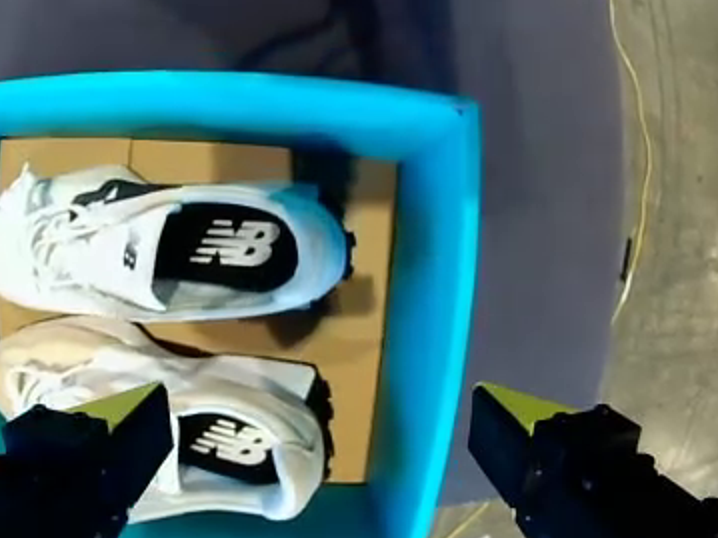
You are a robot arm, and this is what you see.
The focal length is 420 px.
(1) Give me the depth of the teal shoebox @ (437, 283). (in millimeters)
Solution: 224 millimeters
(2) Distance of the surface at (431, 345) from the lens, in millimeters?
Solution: 228 millimeters
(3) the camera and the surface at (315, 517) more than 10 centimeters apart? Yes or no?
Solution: yes
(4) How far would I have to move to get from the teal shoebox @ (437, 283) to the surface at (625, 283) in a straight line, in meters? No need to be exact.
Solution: 1.35 meters
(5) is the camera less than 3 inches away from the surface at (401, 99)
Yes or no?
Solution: no
